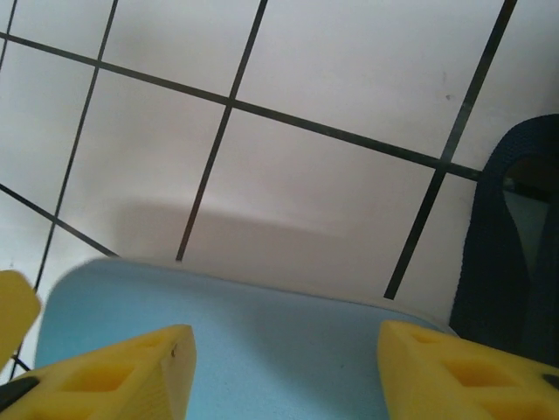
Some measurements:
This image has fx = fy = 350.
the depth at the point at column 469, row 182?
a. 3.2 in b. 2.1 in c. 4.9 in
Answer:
c
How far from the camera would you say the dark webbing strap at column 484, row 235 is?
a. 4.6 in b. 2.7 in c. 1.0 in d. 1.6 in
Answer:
a
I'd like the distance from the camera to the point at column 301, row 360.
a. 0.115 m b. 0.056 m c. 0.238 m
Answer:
a
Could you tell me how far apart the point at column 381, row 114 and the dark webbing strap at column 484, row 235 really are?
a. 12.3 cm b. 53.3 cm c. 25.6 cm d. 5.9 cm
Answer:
d
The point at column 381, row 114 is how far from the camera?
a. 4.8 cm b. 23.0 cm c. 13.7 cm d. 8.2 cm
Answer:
c
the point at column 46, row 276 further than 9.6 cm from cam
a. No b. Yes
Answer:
b
